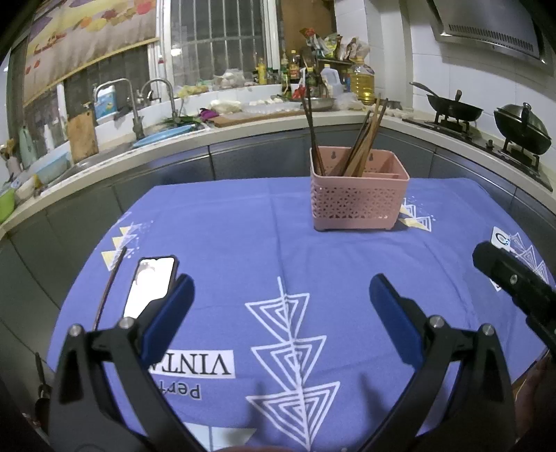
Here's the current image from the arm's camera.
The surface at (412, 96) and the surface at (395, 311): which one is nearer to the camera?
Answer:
surface at (395, 311)
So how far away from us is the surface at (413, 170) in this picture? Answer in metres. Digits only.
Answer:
0.781
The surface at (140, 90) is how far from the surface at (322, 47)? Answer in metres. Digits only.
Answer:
1.092
